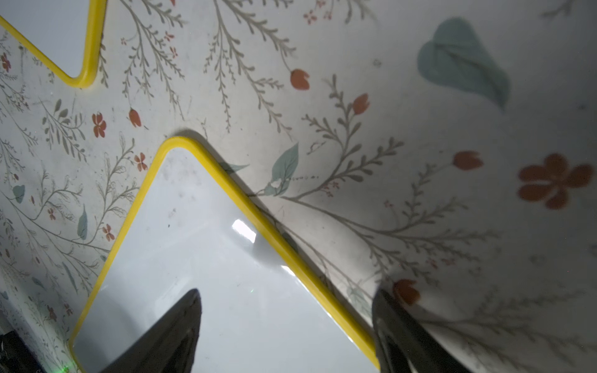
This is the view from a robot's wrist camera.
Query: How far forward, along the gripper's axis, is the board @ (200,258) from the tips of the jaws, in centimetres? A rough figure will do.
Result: ~3 centimetres.
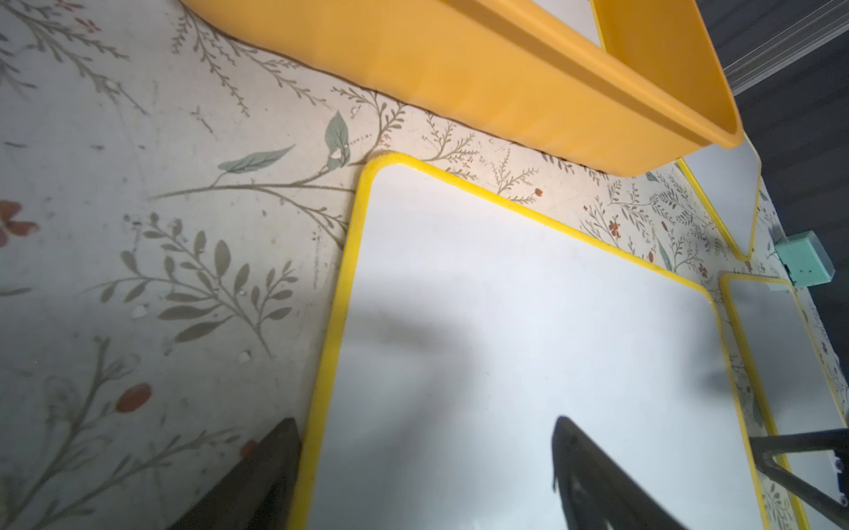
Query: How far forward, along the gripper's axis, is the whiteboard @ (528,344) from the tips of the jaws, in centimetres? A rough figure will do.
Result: ~5 centimetres.
